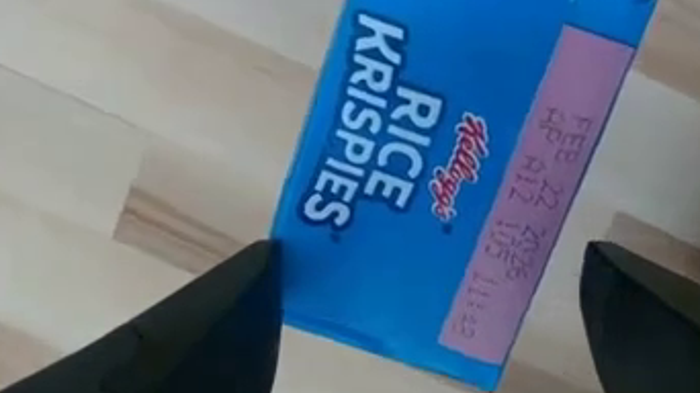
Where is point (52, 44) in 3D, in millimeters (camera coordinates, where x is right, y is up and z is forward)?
(-97, 50, 216)

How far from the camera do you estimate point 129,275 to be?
0.241 meters

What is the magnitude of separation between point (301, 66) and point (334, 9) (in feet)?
0.069

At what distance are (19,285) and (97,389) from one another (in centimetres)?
20.8

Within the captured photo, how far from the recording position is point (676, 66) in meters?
0.202

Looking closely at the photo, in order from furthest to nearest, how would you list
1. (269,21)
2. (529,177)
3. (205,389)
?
1. (269,21)
2. (529,177)
3. (205,389)

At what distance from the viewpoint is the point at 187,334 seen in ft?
0.239

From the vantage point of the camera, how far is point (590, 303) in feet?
0.335

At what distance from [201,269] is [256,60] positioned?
77 millimetres

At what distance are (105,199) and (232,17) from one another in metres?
0.078

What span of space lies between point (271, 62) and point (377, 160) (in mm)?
118

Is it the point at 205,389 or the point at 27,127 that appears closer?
the point at 205,389

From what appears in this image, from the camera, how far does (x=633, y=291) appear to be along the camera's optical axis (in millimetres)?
87

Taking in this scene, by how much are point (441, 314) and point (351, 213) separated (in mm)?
22

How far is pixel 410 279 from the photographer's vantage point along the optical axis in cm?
10.8

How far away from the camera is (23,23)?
0.214 meters

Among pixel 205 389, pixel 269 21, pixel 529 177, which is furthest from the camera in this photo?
pixel 269 21

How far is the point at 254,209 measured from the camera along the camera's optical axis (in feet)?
0.750

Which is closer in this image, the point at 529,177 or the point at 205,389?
the point at 205,389

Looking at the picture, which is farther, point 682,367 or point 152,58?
point 152,58

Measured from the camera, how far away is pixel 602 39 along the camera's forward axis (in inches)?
3.76

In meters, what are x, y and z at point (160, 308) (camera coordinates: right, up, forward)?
(-0.022, -0.013, 0.080)

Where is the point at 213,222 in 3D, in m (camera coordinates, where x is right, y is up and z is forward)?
(-0.047, -0.009, 0.231)
